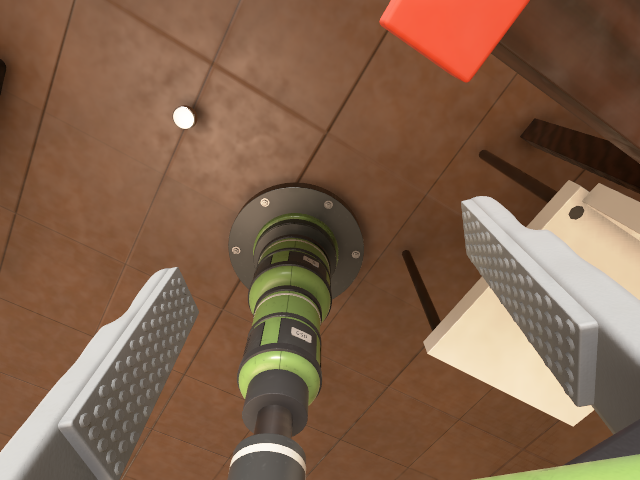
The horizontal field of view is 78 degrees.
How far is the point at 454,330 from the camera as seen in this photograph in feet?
2.693

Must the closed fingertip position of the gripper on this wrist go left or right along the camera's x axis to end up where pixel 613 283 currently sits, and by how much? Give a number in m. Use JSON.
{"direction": "right", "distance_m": 0.060}

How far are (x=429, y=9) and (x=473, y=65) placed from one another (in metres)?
0.029

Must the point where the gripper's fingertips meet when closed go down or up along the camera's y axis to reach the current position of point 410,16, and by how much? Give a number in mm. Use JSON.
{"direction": "up", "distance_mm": 95}

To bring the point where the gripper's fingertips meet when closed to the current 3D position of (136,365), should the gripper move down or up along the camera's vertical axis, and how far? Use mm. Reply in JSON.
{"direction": "down", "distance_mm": 28}

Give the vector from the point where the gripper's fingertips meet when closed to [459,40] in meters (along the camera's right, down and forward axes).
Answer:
(0.055, -0.088, 0.011)

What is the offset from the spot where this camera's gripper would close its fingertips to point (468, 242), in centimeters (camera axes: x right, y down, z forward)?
(5.2, -0.7, -0.8)

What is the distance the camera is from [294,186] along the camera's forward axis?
1128 millimetres

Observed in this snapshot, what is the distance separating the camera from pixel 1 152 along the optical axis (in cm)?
113.0

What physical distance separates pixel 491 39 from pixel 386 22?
0.042 m

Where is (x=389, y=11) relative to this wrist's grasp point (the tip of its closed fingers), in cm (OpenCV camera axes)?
(2.7, -9.8, 0.9)

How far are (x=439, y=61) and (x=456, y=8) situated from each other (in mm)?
19

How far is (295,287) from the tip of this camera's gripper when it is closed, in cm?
75.0

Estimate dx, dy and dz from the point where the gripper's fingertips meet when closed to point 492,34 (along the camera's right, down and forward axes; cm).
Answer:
(6.8, -8.9, 0.9)

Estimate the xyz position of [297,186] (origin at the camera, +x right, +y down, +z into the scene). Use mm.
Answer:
(-65, -154, 1129)

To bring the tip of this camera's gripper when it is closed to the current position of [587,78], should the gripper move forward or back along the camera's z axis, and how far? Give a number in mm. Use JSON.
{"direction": "forward", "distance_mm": 191}

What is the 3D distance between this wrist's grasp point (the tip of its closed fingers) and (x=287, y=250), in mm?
861

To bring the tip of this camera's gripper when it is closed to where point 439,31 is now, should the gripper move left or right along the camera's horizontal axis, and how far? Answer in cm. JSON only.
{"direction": "right", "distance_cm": 4.7}

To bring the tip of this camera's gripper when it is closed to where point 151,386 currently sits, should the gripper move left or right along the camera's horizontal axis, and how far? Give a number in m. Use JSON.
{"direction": "left", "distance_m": 0.050}

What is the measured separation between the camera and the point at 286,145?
1.118 meters
